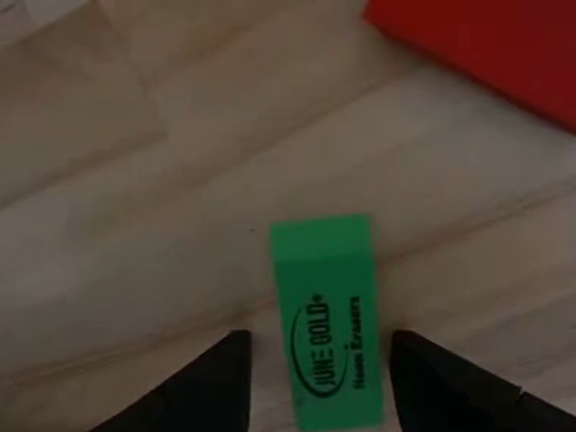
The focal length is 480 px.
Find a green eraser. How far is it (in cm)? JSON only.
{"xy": [327, 322], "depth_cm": 10.1}
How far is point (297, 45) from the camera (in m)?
0.086
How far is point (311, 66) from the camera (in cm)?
8.7
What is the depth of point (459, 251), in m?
0.101
